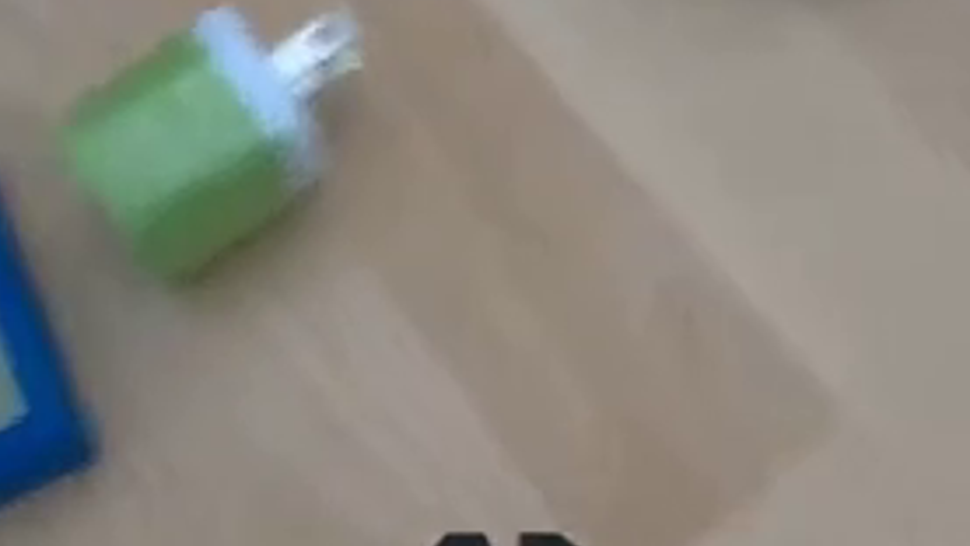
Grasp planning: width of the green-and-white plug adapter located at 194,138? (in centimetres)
3.1 centimetres.
